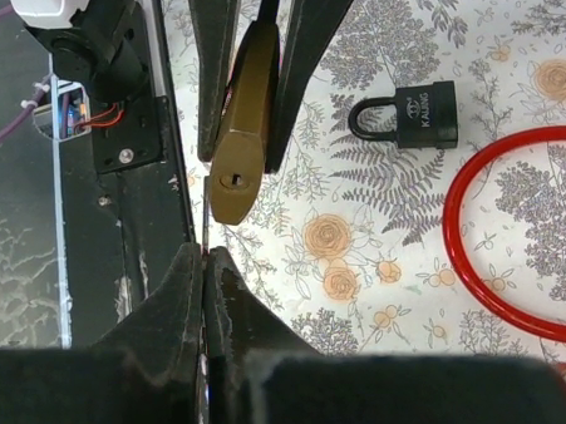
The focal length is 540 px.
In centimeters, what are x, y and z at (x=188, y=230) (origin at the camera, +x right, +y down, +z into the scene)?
(-8.8, 1.7, 49.2)

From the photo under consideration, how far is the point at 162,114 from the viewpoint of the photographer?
53.0 cm

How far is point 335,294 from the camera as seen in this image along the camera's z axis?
455 mm

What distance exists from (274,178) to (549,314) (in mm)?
237

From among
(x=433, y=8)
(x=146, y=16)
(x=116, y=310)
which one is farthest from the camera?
(x=146, y=16)

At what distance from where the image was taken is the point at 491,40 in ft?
1.668

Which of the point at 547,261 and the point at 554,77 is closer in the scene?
the point at 547,261

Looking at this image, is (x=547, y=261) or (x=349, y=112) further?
(x=349, y=112)

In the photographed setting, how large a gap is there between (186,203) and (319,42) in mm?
366

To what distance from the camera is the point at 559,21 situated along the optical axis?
0.504 metres

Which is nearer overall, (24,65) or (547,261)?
(547,261)

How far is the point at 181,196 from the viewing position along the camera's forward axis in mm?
503

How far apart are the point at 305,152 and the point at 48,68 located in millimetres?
310

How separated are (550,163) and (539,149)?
0.046 ft

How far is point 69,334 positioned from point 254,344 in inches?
17.37

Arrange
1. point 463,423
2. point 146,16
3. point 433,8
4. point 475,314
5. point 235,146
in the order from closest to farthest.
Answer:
point 463,423 < point 235,146 < point 475,314 < point 433,8 < point 146,16

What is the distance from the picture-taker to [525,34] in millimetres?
505

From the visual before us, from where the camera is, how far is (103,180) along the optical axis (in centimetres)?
51.5

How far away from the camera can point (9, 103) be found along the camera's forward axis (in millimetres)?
565

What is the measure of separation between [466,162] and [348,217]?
0.350ft

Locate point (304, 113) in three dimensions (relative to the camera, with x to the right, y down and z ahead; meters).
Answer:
(0.018, -0.092, 0.512)

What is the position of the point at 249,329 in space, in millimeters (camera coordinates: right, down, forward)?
(-6, 19, 88)

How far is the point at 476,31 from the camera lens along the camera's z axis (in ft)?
1.683
